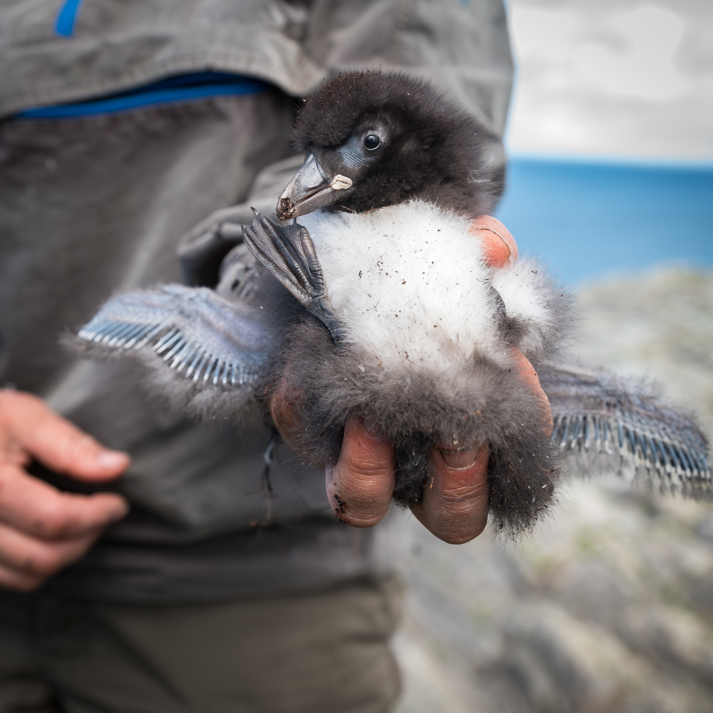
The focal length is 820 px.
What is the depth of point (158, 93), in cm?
33.5
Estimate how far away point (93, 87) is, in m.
0.333
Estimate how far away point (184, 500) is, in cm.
33.8
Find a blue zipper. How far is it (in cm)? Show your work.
Location: (154, 95)
Endpoints: (17, 117), (265, 82)
Size in pixels = √((265 − 17)² + (117 − 82)²) = 250 px
Physical size ≈ 10.3 cm
Depth = focal length × physical size / size in pixels = 820 × 10.3 / 250 = 33.8 cm
